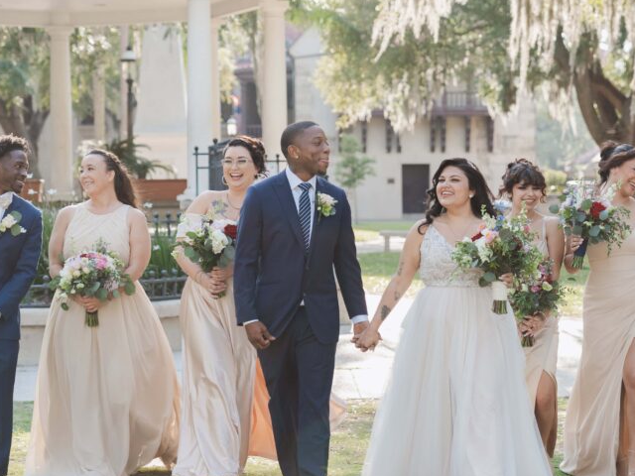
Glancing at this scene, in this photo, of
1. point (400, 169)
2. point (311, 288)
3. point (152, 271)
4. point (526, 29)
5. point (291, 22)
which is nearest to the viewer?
point (311, 288)

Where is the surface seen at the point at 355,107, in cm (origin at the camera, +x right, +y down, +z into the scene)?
(113, -387, 3895)

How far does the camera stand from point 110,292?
7.92m

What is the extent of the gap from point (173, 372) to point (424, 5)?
1393cm

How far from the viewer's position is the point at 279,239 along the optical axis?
7075 mm

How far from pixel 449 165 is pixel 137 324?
2.23 meters

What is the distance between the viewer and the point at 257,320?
7053 millimetres

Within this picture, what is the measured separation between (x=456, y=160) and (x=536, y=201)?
0.86 m

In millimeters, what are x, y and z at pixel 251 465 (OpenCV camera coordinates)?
(-434, 1499, 8660)

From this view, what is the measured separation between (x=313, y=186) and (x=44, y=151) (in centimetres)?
5111

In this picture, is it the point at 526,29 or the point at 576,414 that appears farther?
the point at 526,29

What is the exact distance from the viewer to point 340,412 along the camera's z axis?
8383mm

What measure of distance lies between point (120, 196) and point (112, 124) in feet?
175

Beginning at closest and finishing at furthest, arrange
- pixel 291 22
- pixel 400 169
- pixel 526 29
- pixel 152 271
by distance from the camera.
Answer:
pixel 152 271
pixel 526 29
pixel 291 22
pixel 400 169

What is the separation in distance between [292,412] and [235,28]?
3105 centimetres

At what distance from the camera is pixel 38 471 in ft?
26.3

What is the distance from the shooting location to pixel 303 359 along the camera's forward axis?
713 centimetres

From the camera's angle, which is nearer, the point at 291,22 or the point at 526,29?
the point at 526,29

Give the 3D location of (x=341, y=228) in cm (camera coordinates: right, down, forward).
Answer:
(13, -5, 720)

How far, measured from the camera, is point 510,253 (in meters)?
7.06

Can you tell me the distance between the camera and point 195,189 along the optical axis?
18.2m

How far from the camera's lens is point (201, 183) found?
61.3 ft

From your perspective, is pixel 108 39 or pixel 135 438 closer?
pixel 135 438
